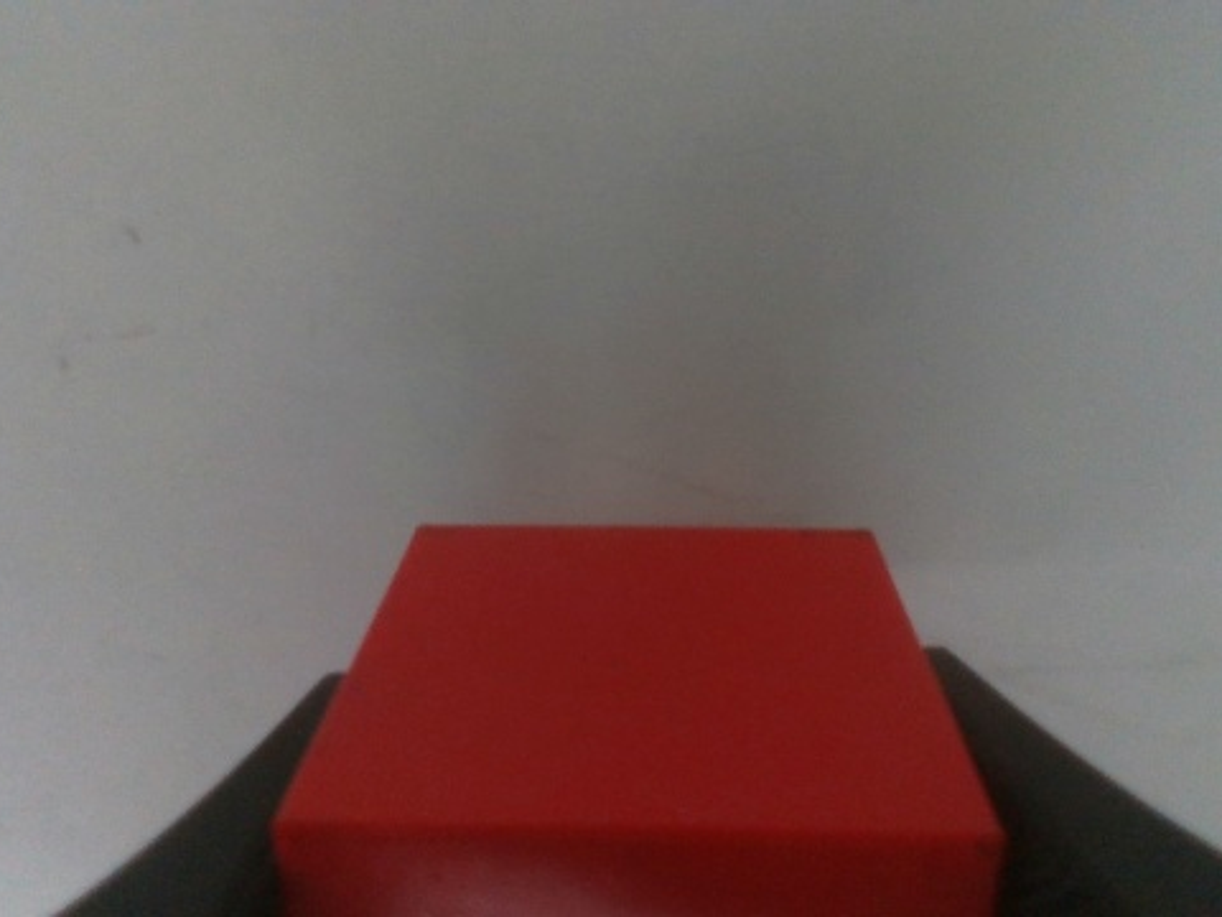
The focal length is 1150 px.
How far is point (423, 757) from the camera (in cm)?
9.5
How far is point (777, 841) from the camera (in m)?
0.09
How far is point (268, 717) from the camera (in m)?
0.16
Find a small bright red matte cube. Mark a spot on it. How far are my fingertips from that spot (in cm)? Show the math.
Where the fingertips would meet: pixel (648, 759), depth ≈ 11.9 cm
Small bright red matte cube: pixel (642, 737), depth ≈ 9.9 cm
Ahead = object depth - fingertip depth = 9.9 - 11.9 = -2.0 cm
Right of the fingertips ≈ -0.1 cm
Down from the fingertips ≈ -0.7 cm
Straight-line distance = sqrt(ahead^2 + right^2 + down^2) = sqrt((-2.0)^2 + (-0.1)^2 + (-0.7)^2) = 2.1 cm
